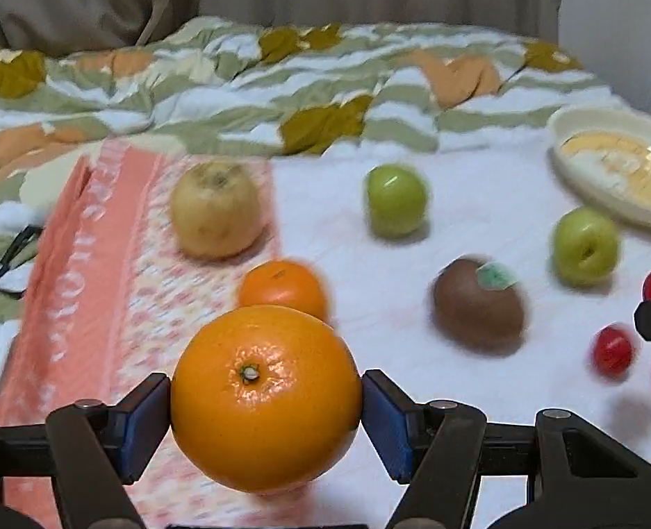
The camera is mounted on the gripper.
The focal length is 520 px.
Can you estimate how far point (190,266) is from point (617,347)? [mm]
298 millimetres
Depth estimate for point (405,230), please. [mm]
379 millimetres
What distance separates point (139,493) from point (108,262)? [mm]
196 millimetres
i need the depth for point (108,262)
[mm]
378 millimetres
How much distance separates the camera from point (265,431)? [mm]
127 millimetres
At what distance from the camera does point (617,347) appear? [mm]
280 millimetres
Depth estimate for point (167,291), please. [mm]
355 millimetres
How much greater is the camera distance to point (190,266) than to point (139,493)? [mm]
131 millimetres
